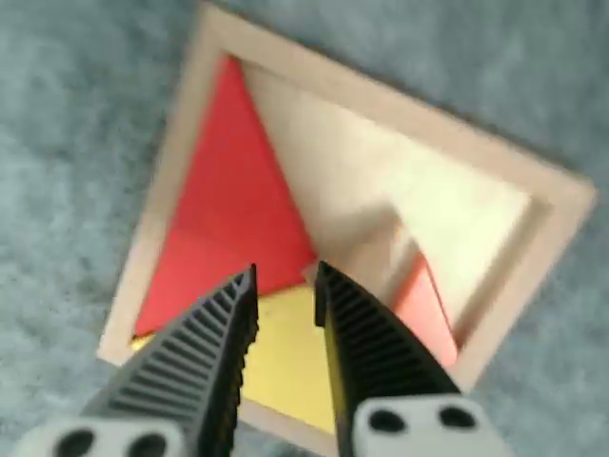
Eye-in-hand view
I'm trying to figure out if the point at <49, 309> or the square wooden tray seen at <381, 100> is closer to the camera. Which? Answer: The square wooden tray seen at <381, 100>
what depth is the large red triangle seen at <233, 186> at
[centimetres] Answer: 12.8cm
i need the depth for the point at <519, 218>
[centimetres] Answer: 13.2cm
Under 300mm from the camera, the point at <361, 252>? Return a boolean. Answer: True
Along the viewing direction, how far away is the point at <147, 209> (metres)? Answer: 0.133m
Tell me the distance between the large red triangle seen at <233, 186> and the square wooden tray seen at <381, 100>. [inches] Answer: 1.9in
